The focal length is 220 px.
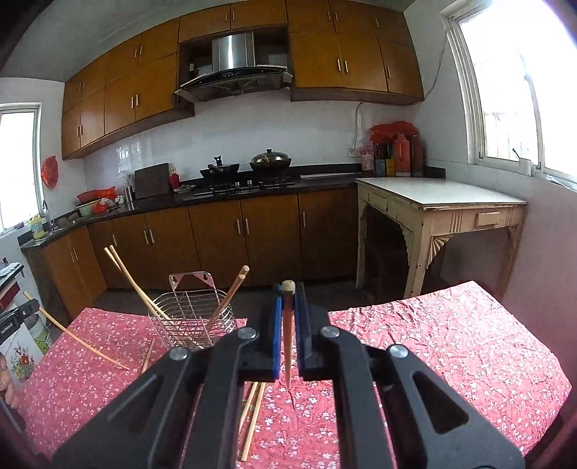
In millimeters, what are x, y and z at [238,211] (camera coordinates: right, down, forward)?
(-325, -160, 1428)

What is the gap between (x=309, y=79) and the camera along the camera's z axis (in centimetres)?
130.7

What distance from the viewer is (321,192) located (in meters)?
1.410

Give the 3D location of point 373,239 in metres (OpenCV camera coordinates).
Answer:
(0.526, 0.021, 1.287)

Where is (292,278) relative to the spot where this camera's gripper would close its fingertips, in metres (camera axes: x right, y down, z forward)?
(0.033, 0.279, 1.495)

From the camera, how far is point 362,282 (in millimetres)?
1516

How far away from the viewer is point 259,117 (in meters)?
1.727

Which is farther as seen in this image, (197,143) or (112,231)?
(197,143)

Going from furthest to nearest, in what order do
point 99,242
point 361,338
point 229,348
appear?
point 99,242
point 361,338
point 229,348

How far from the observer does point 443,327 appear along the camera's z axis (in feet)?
1.186

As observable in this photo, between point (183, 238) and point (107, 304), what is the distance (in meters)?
1.031

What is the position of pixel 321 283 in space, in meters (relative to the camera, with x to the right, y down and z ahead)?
(0.257, 0.370, 1.668)

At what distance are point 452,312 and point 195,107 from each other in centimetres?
222.1

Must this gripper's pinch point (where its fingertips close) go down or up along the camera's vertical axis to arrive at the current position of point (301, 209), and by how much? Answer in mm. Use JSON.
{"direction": "up", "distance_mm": 205}

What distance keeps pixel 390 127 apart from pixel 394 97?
11.23 inches

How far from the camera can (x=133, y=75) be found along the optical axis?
45.94 inches

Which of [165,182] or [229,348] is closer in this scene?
[229,348]

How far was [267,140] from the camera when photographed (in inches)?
70.77

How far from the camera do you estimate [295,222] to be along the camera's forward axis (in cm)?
147.4

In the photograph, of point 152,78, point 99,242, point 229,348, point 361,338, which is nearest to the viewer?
point 229,348

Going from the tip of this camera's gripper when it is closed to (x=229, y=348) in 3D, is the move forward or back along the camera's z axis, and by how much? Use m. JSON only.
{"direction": "back", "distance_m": 0.060}

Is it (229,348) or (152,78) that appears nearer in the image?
(229,348)

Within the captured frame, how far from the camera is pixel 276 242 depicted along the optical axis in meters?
1.517

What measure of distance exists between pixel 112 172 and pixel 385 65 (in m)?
2.829

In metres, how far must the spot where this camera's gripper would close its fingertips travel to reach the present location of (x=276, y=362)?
0.062

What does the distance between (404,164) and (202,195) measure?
5.104 ft
